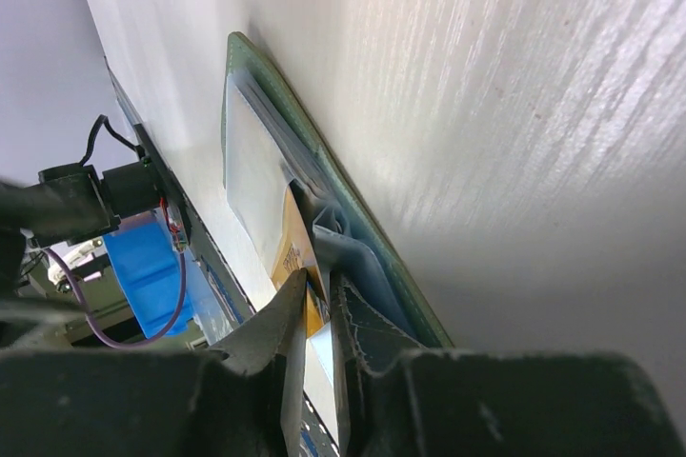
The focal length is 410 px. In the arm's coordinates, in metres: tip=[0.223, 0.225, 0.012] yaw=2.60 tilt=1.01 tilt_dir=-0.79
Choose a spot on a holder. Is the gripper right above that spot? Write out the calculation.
Holder: at (254, 152)
Spot straight below the gripper: (341, 265)
Offset right in the image ≈ -0.042 m
Offset up in the image ≈ 0.032 m
Image right, in the arm's axes = (cos(yaw), sin(yaw)) = (cos(2.60), sin(2.60)) = (-0.857, 0.516)
Image up, in the arm's axes = (-sin(yaw), cos(yaw)) = (-0.516, -0.857)
Move = offset right × image right + offset up × image up = -0.042 × (-0.857, 0.516) + 0.032 × (-0.516, -0.857) = (0.019, -0.049) m
New position = tip + move = (0.223, 0.225) + (0.019, -0.049) = (0.242, 0.176) m
Length of the move = √(0.019² + (-0.049)²) = 0.053 m
Lined up (within 0.02 m)? 0.053 ≥ 0.02, so no
